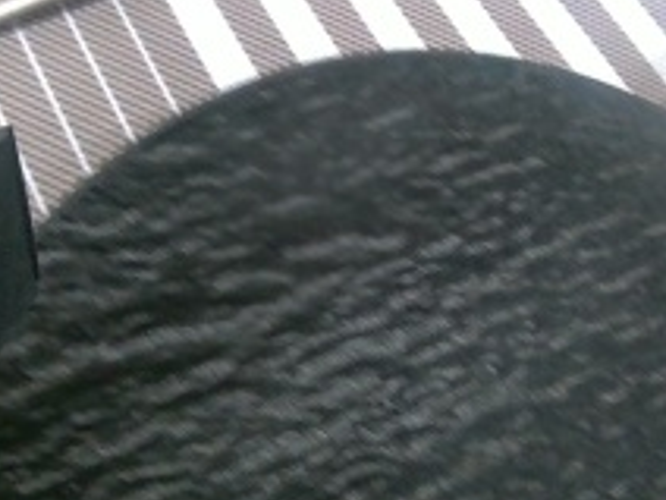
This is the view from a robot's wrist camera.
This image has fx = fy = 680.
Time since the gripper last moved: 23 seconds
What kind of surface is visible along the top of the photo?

It is a striped surface with white bands and finely patterned brownish-grey bands.

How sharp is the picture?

Soft and somewhat blurry

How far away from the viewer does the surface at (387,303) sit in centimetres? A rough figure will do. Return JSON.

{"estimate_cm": 14}

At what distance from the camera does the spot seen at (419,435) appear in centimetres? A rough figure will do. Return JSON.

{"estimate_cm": 14}

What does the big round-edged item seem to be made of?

Possibly slate, or something textured like it

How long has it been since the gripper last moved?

It has been 23 seconds since the gripper last moved.

